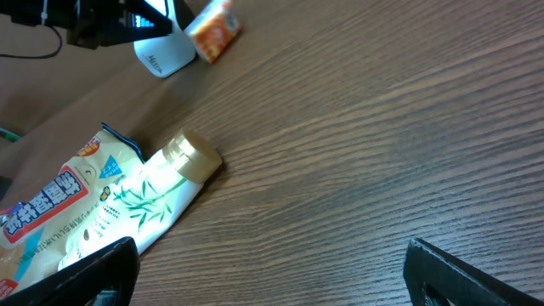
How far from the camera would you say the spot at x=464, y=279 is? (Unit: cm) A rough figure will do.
Approx. 7 centimeters
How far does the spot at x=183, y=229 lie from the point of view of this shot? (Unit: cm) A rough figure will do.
Approx. 25 centimeters
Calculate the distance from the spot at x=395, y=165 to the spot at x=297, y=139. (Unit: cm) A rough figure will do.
Approx. 8 centimeters
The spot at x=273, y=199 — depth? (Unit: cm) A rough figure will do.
Approx. 21 centimeters
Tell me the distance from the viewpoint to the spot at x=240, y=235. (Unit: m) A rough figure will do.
Approx. 0.21 meters
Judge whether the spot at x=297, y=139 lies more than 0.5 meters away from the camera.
Nope
